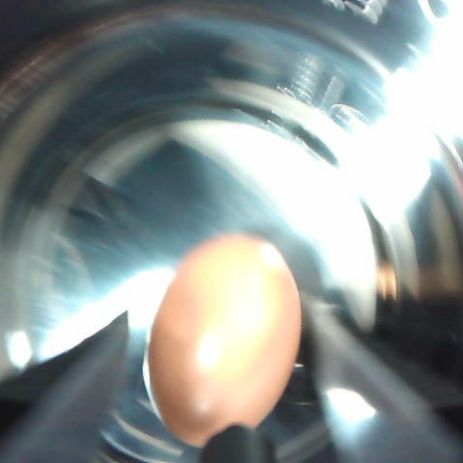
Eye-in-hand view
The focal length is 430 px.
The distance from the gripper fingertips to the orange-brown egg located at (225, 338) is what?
0.009 meters
